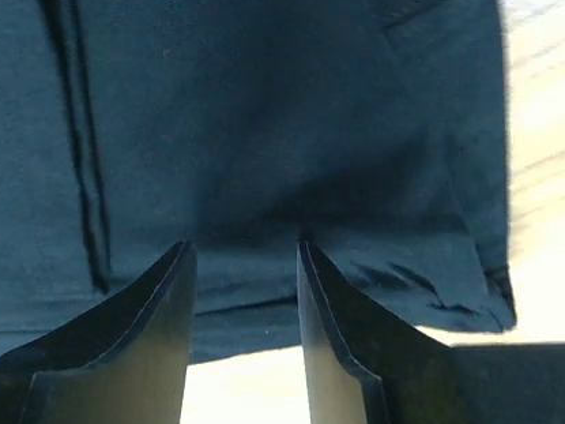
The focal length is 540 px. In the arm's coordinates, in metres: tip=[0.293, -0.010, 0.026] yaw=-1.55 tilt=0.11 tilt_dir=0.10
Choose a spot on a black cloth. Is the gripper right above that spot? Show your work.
Black cloth: pixel (104, 56)
Spot straight below the gripper: (245, 227)
Error right in the picture ≈ -0.030 m
Error up in the picture ≈ 0.054 m
Picture right, in the arm's axes = (cos(yaw), sin(yaw)) = (cos(-1.55), sin(-1.55)) = (0.021, -1.000)
Picture up, in the arm's axes = (-sin(yaw), cos(yaw)) = (1.000, 0.021)
Move = error right × picture right + error up × picture up = -0.030 × (0.021, -1.000) + 0.054 × (1.000, 0.021) = (0.053, 0.031) m
Goal = tip + move = (0.293, -0.010) + (0.053, 0.031) = (0.346, 0.021) m
Length of the move = √(0.053² + 0.031²) = 0.061 m
Lined up (within 0.02 m)? 0.061 ≥ 0.02, so no
